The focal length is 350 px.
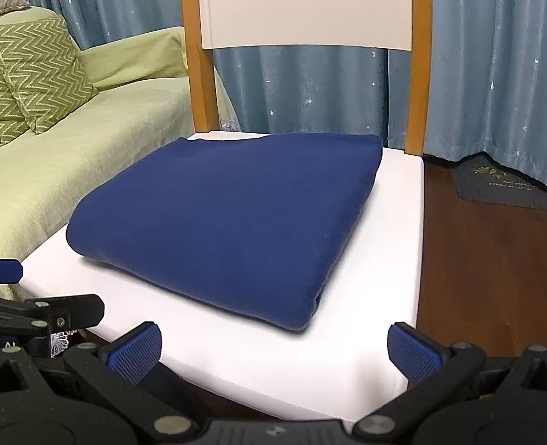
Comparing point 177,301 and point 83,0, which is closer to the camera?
point 177,301

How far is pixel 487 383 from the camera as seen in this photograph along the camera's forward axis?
74 mm

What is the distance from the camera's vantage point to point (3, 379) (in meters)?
0.063

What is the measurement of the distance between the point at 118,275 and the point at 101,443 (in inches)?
10.64

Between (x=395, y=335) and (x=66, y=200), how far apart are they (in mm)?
648

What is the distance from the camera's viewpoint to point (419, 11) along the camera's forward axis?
377mm

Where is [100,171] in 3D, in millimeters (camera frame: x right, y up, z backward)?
(-366, 112, -684)

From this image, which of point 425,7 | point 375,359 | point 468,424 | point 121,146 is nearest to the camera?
point 468,424

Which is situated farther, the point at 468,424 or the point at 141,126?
the point at 141,126

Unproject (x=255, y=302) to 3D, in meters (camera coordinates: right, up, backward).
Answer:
(-0.012, -0.053, -0.233)

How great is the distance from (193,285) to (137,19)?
1094 millimetres

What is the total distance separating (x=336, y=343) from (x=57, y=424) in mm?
201

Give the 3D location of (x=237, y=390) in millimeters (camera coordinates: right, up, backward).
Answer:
(-23, -106, -206)

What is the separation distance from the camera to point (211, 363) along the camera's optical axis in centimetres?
21.9

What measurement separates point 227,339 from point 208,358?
20 mm

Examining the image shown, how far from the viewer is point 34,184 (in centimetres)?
57.5

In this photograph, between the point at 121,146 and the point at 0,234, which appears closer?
the point at 0,234

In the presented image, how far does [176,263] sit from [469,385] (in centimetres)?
22.8

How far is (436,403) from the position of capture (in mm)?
61

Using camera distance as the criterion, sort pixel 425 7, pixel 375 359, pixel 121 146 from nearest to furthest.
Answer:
pixel 375 359
pixel 425 7
pixel 121 146

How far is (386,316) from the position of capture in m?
0.242

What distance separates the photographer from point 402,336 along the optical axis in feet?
0.368

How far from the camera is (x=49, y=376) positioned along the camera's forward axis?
7.1 centimetres
